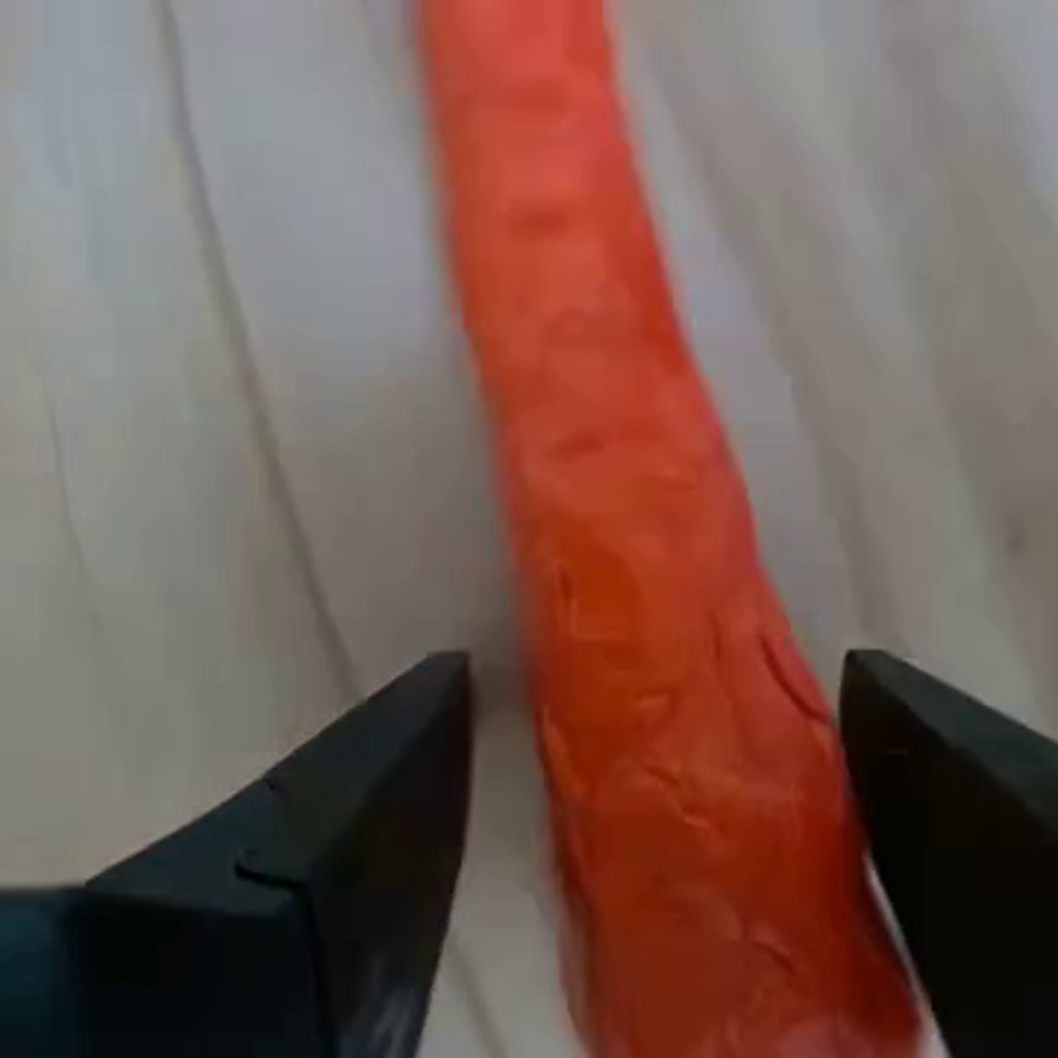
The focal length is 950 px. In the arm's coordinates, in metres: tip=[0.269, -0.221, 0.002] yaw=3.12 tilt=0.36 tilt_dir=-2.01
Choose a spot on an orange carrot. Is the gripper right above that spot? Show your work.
Orange carrot: pixel (627, 530)
Going straight down, the gripper lands at: (665, 696)
Offset right in the image ≈ -0.008 m
Offset up in the image ≈ 0.020 m
Image right, in the arm's axes = (cos(yaw), sin(yaw)) = (cos(3.12), sin(3.12)) = (-1.000, 0.022)
Image up, in the arm's axes = (-sin(yaw), cos(yaw)) = (-0.022, -1.000)
Move = offset right × image right + offset up × image up = -0.008 × (-1.000, 0.022) + 0.020 × (-0.022, -1.000) = (0.008, -0.020) m
Goal = tip + move = (0.269, -0.221) + (0.008, -0.020) = (0.277, -0.241) m
Length of the move = √(0.008² + (-0.020)²) = 0.022 m
Lined up (within 0.02 m)? 0.022 ≥ 0.02, so no
